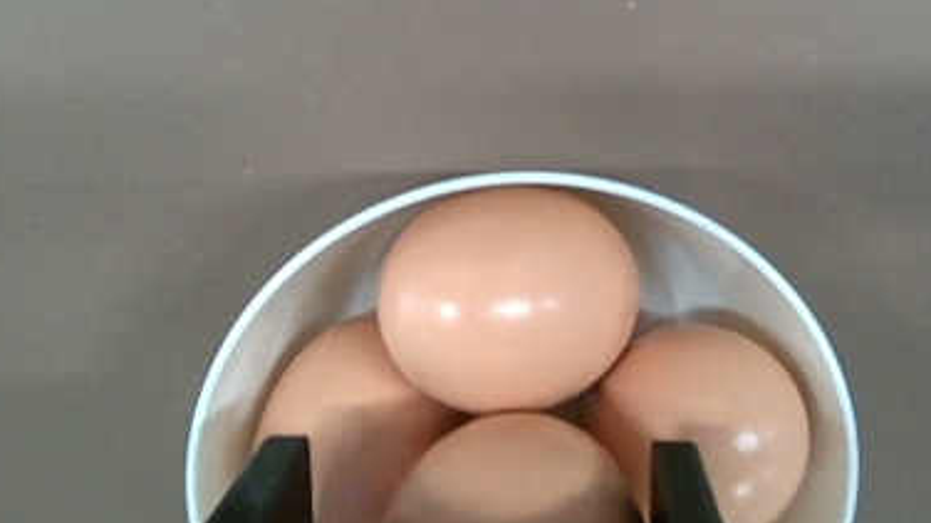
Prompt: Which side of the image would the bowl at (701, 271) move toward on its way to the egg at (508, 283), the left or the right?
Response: left

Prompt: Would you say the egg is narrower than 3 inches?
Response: yes

